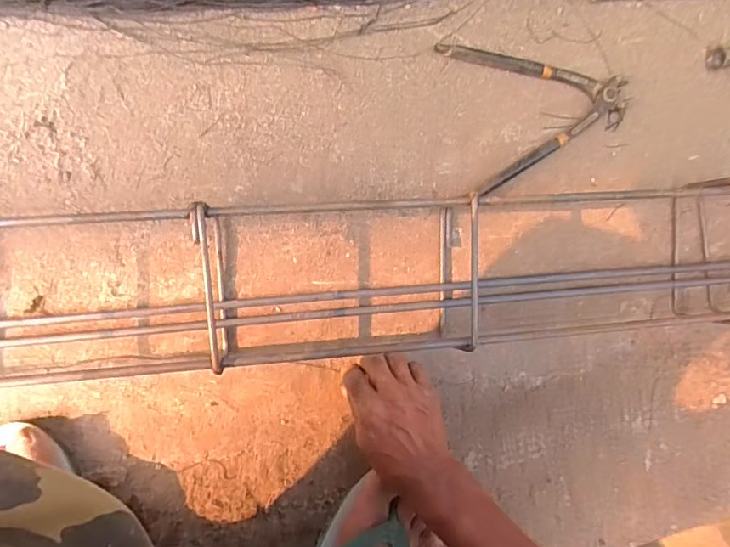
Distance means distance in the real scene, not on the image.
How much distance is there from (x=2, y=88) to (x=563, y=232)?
0.588 meters

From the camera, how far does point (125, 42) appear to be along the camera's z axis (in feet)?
1.590

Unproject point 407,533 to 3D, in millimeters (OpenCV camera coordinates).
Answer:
(39, 240, 456)

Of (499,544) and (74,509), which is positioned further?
(499,544)

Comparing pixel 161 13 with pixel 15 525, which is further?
pixel 161 13

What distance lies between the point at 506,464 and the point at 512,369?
0.317 feet

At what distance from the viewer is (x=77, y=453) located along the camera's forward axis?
0.468 meters

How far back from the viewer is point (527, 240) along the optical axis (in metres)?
0.540

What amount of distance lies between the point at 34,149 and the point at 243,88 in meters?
0.208

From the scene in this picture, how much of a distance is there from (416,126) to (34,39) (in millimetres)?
385

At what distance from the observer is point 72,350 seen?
47.0 centimetres

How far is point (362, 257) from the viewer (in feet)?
1.684

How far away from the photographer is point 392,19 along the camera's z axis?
1.709ft

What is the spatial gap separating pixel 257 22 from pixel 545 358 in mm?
464

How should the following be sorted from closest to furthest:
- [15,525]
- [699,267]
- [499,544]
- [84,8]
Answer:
1. [15,525]
2. [499,544]
3. [84,8]
4. [699,267]

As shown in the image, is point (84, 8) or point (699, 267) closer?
point (84, 8)

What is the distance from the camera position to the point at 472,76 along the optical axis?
53.0cm

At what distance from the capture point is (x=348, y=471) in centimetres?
49.1

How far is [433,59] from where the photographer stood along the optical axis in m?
0.522

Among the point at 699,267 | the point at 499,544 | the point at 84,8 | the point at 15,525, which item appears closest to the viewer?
the point at 15,525

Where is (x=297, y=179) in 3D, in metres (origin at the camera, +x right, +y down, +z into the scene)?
(-0.069, -0.096, 0.507)

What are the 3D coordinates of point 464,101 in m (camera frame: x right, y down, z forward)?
(0.106, -0.184, 0.529)

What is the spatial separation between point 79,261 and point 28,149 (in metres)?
0.117
